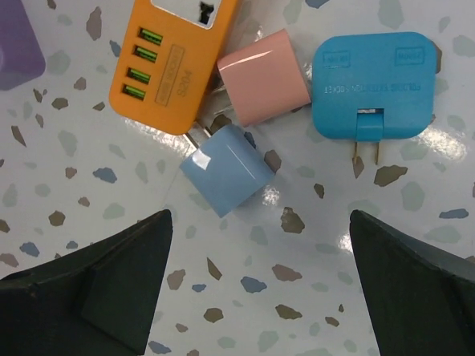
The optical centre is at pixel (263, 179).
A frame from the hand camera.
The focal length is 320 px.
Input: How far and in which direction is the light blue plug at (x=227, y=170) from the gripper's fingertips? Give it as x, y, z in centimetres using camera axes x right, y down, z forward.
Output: (-1.9, -2.3, 3.6)
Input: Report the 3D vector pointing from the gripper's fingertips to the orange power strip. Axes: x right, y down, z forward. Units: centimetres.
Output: (-4.2, -10.2, 1.6)
